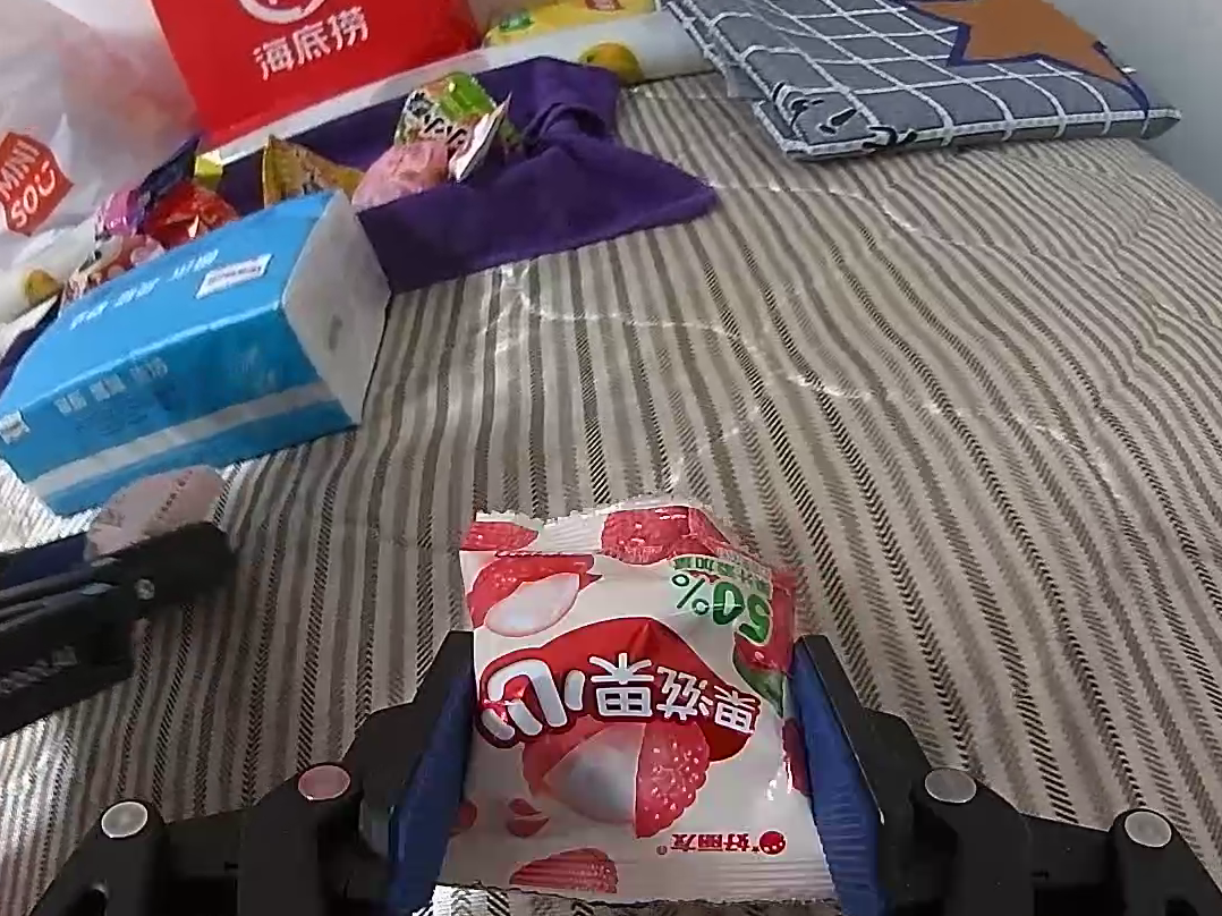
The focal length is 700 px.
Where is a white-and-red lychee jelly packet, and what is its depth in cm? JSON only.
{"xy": [638, 762], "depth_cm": 9.4}
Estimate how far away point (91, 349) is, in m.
0.183
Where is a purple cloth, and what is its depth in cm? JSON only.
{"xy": [569, 189], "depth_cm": 25.7}
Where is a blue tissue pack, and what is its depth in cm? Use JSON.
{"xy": [229, 348], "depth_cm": 17.9}
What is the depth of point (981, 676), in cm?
12.8
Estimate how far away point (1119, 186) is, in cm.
25.4
